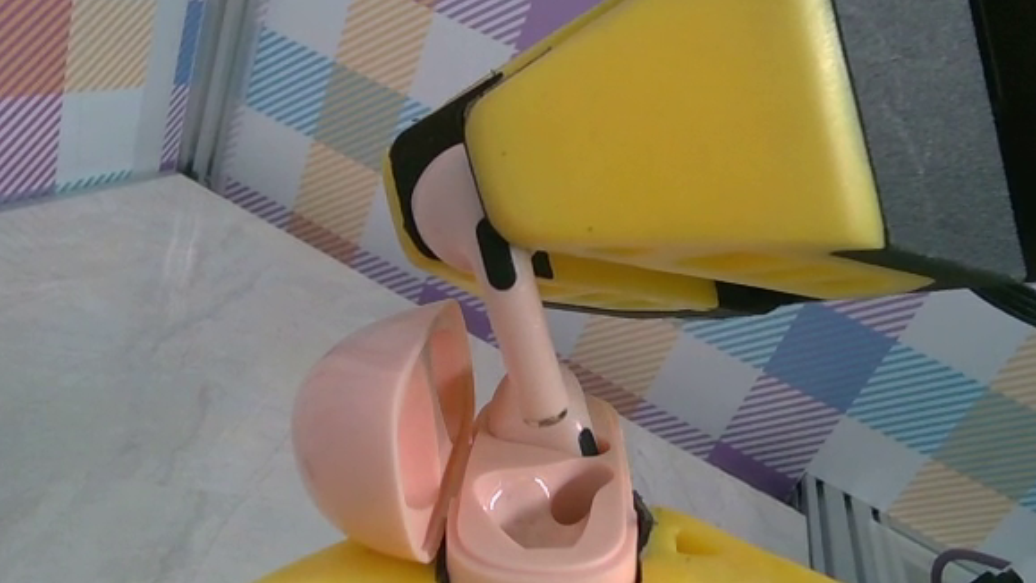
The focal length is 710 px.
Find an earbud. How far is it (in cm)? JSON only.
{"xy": [458, 233], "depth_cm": 7.6}
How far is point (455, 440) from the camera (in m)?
0.09
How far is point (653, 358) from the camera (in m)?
0.72
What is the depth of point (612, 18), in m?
0.07
